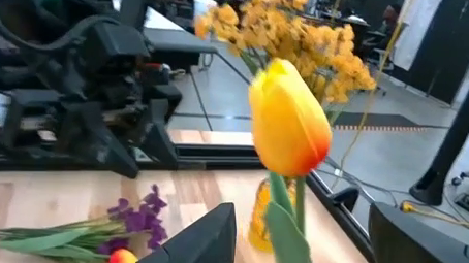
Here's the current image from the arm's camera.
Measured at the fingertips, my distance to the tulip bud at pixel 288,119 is 0.038 m.
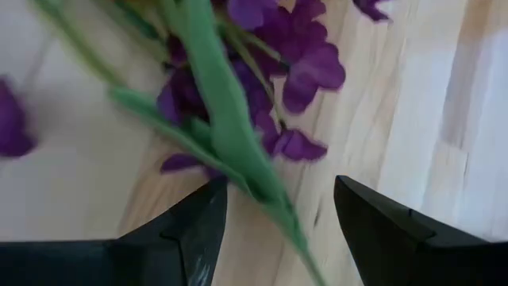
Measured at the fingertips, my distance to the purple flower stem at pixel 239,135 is 0.032 m.
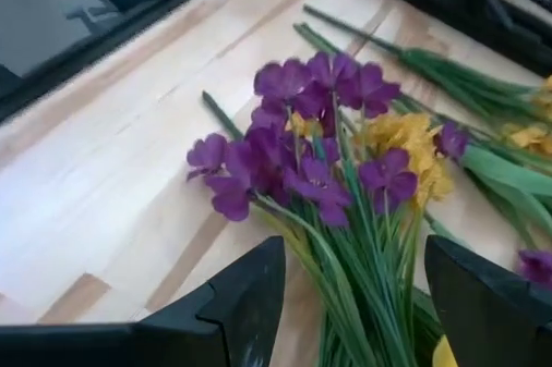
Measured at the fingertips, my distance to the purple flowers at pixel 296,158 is 0.083 m.
